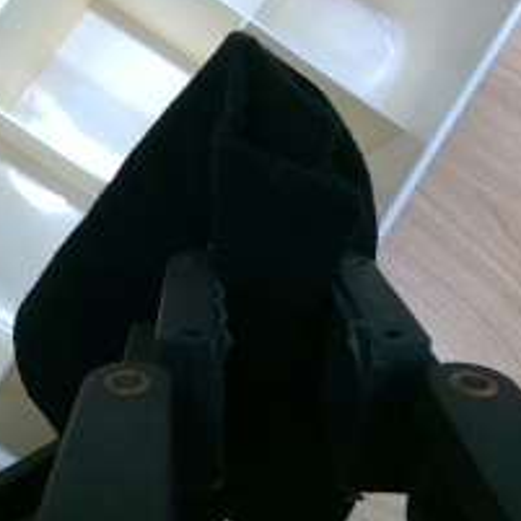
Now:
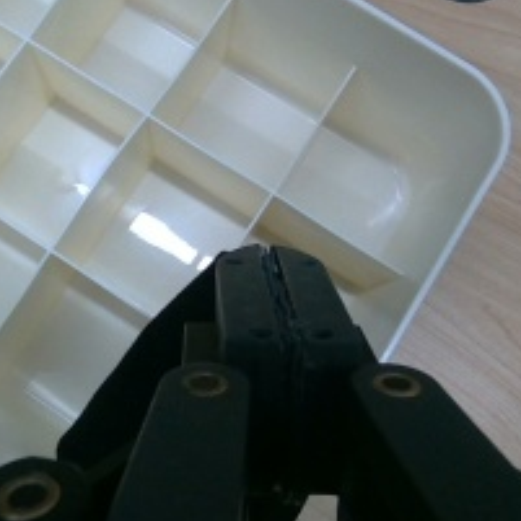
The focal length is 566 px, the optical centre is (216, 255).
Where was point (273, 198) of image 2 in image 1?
[248, 23]
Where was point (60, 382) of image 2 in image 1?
out of view
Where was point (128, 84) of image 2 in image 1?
out of view
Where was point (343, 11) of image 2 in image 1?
out of view
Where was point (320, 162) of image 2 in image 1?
[299, 11]
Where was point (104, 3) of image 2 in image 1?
out of view
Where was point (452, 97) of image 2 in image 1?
out of view
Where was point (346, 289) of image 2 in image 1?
hidden
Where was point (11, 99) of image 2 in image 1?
out of view
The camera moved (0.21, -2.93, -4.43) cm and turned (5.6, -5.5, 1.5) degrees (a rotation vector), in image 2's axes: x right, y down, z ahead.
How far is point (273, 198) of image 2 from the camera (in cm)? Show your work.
Match in image 1: (248, 23)
Lens distortion: small
Corrected for the turn = (248, 23) rotated by (-5.6, 5.5, -1.5) degrees = (296, 82)
Shift in y = 82 - 198 = -116 px
Pixels from centre = 82 - 255 = -173 px
Depth = (focal length * move down - pixels from centre * move ahead) / shift = (566 * (-2.93) - (-173) * (-4.43)) / (-116) = (-1658.38 - 766.39) / (-116) = -2424.77 / (-116) = 20.9 cm
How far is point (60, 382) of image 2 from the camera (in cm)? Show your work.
Match in image 1: out of view, so can't triangulate
Depth ≈ 24.3 cm
